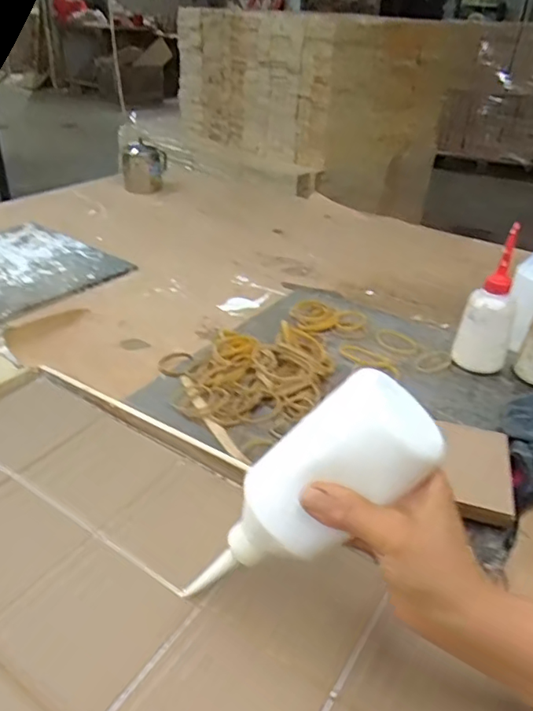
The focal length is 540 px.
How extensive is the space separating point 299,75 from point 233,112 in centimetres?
32.2

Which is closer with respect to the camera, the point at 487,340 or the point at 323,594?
the point at 323,594

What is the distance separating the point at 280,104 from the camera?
1750 millimetres

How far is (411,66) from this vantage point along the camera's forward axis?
6.090 ft

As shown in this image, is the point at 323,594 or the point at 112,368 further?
the point at 112,368

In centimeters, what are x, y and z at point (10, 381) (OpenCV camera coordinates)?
(-28.6, 2.9, 60.5)

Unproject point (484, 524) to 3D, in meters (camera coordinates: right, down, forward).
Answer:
(0.186, 0.144, 0.461)

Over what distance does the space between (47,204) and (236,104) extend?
102.5cm

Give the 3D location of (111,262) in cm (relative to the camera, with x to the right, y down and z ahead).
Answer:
(-25.5, -15.3, 89.1)

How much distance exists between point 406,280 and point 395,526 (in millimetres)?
671

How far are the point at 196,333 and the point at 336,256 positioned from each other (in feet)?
1.129

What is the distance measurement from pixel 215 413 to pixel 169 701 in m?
0.278

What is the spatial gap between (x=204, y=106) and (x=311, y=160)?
1.649 ft

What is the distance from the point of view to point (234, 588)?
15.64 inches

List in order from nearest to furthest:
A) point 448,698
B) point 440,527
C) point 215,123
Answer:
point 440,527
point 448,698
point 215,123

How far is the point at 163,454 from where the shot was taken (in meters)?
0.526

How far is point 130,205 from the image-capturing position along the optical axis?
116.8cm

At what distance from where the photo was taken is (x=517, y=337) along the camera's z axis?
2.374ft

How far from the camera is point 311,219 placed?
1135 mm

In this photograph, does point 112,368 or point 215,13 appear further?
point 215,13

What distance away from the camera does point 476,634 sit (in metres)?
0.293

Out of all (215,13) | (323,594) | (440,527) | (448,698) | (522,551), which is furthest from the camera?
(215,13)

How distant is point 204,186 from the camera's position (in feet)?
4.236
